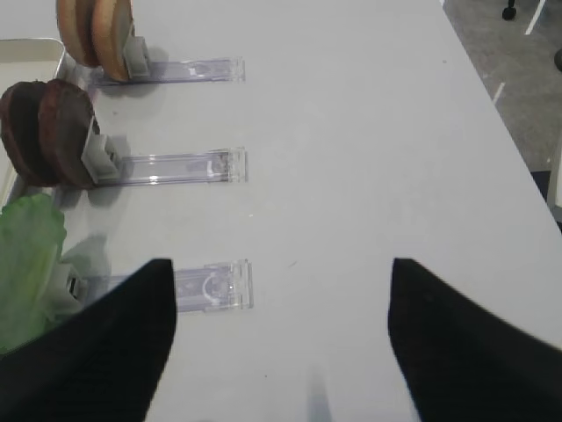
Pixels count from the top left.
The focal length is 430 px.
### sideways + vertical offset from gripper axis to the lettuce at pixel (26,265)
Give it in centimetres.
left 16.5 cm / down 7.5 cm

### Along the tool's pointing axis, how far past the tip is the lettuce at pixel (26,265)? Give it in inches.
around 5.5 in

